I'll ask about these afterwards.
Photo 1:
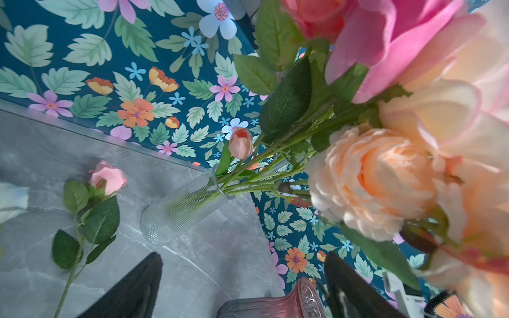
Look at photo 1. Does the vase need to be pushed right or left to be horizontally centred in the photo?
right
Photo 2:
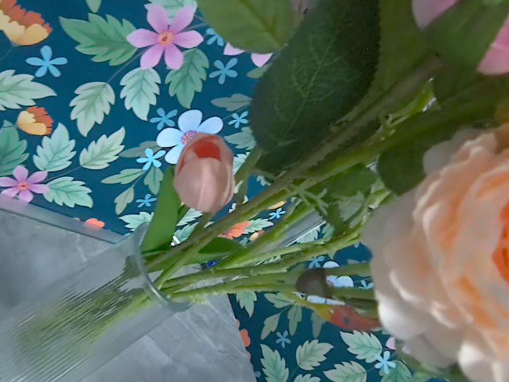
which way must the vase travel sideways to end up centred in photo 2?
right
